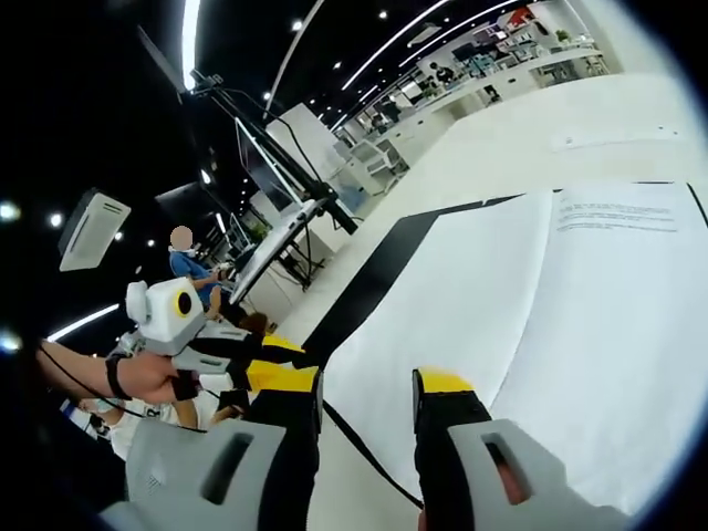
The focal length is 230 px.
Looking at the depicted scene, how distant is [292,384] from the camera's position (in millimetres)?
81

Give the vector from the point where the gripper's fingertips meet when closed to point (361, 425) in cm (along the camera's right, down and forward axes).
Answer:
(-0.6, 6.9, 4.1)

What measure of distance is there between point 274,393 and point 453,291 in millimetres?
182

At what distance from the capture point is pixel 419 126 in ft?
6.941

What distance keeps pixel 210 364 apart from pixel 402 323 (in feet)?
0.627

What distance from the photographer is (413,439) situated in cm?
12.7

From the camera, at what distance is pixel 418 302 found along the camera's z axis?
23.5 centimetres

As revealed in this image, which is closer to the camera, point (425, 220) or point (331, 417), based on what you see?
point (331, 417)

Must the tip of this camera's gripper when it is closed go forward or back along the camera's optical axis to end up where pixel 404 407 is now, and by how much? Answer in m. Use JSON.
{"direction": "forward", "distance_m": 0.028}

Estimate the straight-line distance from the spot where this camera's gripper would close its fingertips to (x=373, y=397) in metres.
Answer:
0.074

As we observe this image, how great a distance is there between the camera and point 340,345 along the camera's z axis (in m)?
0.274

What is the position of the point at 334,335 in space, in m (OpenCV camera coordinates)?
(-0.038, 0.087, 0.304)

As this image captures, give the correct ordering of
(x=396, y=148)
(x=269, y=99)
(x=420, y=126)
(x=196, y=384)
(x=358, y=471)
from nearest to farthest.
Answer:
1. (x=358, y=471)
2. (x=196, y=384)
3. (x=420, y=126)
4. (x=396, y=148)
5. (x=269, y=99)

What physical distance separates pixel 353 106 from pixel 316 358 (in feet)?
19.074

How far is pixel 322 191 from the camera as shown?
0.573 meters

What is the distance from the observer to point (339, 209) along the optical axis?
611mm

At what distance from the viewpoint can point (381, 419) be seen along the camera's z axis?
0.158 meters

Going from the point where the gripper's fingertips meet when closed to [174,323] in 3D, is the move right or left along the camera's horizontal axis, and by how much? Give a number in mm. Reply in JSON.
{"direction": "left", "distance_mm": 183}

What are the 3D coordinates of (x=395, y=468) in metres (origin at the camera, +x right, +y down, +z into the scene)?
(0.022, 0.135, 0.116)

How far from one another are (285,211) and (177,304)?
45.4cm

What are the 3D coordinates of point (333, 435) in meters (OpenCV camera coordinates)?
(-0.028, 0.155, 0.180)

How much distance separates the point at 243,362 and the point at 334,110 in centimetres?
585.9

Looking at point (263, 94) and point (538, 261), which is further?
point (263, 94)

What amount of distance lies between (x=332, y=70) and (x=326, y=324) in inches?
209.52

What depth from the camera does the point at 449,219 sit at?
309mm

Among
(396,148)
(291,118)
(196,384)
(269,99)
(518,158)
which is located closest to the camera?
(196,384)

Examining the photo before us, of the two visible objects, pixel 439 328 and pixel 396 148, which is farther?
pixel 396 148
